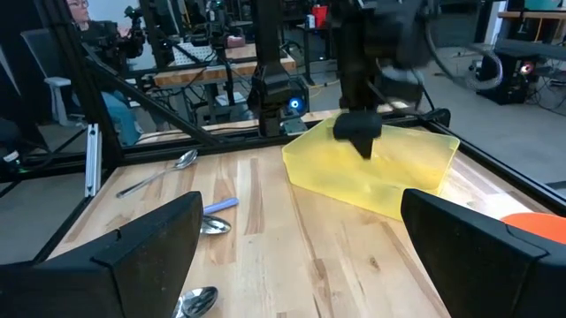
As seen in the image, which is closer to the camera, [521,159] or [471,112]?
[521,159]

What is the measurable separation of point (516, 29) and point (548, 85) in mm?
675

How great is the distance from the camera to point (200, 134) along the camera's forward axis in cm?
64.5

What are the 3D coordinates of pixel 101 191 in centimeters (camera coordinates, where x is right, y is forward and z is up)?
(-35.4, 56.1, -6.4)

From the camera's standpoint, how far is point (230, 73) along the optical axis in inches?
64.23

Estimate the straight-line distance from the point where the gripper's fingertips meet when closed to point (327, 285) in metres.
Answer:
0.263

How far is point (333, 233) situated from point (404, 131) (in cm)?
25.5

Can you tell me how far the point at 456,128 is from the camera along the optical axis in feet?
8.561

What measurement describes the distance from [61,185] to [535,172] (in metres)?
2.522

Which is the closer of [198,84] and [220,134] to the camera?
[220,134]

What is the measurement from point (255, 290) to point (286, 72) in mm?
430

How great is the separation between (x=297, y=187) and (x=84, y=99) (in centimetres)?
45.5

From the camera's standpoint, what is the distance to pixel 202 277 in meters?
0.360

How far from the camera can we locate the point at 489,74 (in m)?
3.060

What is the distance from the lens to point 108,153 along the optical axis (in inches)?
24.64

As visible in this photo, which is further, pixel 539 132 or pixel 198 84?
pixel 539 132

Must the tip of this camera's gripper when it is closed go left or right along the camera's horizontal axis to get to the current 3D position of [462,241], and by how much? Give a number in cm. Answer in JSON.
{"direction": "right", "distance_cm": 3.8}

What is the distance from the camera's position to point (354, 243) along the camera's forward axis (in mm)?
389

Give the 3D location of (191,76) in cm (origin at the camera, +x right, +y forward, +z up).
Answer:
(-50.3, 160.0, 45.5)

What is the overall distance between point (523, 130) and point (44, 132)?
5025mm

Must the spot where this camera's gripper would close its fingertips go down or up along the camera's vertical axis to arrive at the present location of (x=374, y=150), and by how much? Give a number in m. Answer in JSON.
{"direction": "up", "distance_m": 0.035}

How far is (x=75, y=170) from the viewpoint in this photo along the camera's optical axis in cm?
64.6

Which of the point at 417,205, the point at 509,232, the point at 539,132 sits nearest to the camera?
the point at 509,232

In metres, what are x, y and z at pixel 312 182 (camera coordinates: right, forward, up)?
(0.051, 0.490, -0.040)

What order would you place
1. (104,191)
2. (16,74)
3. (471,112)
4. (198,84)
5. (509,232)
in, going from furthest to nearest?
(16,74) > (471,112) > (198,84) > (104,191) > (509,232)

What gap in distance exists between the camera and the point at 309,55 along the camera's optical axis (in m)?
4.306

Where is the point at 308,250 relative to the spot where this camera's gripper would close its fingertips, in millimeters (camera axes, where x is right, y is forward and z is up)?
(24, 276, -104)
